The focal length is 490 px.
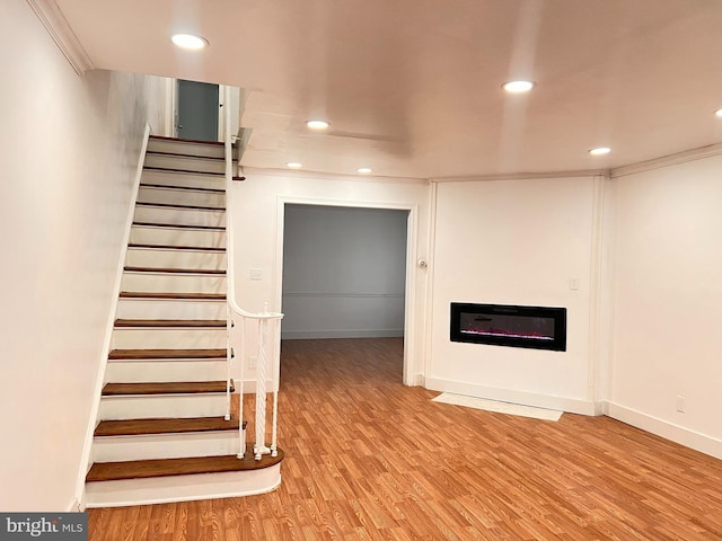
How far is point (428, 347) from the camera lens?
17.5 ft

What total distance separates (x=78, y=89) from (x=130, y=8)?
0.70m

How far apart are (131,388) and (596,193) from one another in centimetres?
417

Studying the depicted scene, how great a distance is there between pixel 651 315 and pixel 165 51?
4092 millimetres

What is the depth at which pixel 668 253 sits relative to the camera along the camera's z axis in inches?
157

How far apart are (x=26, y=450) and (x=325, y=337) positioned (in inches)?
268

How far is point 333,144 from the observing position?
384 cm

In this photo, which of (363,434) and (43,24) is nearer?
(43,24)

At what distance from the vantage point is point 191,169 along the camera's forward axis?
4859mm

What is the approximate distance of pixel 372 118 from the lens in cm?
310

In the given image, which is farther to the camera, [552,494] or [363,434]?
[363,434]

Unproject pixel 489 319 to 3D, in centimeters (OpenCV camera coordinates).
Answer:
(131, 50, 502)

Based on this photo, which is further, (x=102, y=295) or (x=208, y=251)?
(x=208, y=251)

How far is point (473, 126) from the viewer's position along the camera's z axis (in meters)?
3.20

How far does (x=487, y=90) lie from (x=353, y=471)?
2441 millimetres

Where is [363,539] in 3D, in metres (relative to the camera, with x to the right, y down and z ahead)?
(0.01, 1.33, 2.43)

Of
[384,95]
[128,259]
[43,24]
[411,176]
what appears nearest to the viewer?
[43,24]

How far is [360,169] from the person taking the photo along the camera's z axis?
4.88 m

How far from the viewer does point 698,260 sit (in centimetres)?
375

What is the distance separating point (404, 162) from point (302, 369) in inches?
118

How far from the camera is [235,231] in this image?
490 centimetres

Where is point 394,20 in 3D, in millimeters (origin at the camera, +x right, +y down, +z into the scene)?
(122, -918, 1808)

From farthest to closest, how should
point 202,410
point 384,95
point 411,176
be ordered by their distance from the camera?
point 411,176
point 202,410
point 384,95
